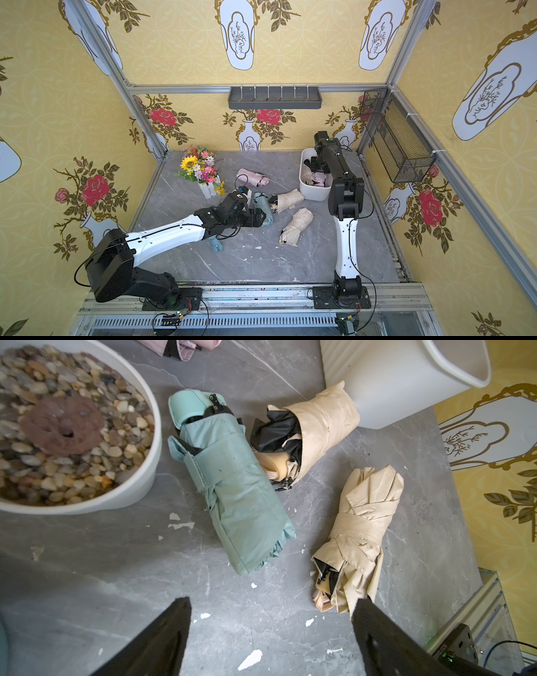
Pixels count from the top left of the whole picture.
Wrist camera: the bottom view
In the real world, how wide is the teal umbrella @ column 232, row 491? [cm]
5.9 centimetres
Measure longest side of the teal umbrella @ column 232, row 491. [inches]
6.2 inches
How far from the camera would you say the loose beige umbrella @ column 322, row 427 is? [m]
0.204 metres
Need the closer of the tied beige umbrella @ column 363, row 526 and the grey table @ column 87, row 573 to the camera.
The grey table
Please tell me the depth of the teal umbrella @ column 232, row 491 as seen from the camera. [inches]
6.5 inches
